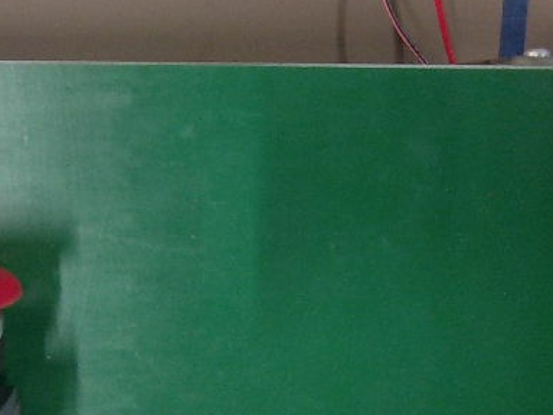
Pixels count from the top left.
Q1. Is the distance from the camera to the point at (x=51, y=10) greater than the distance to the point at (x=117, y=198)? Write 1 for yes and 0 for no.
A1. 1

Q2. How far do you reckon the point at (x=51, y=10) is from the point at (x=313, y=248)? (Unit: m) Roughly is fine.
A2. 0.14 meters

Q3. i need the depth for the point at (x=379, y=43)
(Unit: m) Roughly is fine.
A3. 0.27 meters

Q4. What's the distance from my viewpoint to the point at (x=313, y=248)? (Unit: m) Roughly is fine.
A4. 0.21 meters

